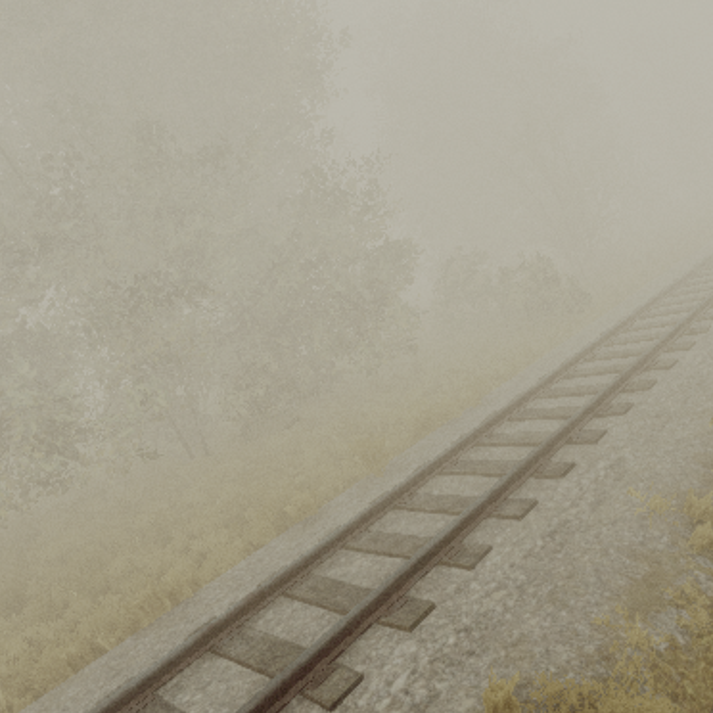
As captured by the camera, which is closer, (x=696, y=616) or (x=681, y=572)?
(x=696, y=616)

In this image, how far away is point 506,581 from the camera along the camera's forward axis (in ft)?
19.8

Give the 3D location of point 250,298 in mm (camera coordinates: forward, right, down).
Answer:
(17585, -3038, -1724)

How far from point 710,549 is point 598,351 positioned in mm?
7230

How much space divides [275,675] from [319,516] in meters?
3.92

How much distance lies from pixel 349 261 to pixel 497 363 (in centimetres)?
614

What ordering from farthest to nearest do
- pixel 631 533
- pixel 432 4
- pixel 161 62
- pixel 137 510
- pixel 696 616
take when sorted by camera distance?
pixel 432 4 → pixel 161 62 → pixel 137 510 → pixel 631 533 → pixel 696 616

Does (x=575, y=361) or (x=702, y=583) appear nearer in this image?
(x=702, y=583)

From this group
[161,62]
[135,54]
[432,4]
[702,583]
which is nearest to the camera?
[702,583]

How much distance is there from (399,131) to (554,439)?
2867 centimetres

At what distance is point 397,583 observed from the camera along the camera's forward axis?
625 centimetres

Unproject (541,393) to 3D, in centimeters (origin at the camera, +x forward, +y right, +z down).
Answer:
(1102, 333, 64)

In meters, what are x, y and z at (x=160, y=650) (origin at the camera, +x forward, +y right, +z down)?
(6.91, -2.13, 3.18)

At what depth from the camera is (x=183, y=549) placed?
11010 mm

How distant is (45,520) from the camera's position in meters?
14.9

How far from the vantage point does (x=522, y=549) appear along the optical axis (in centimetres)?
643

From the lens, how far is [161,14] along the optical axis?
53.1ft

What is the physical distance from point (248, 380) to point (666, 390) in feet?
37.3

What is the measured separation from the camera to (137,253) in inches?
616

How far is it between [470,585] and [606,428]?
12.3 ft

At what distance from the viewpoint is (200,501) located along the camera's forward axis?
13455 mm

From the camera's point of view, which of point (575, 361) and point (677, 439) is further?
point (575, 361)

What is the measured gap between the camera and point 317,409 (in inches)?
666
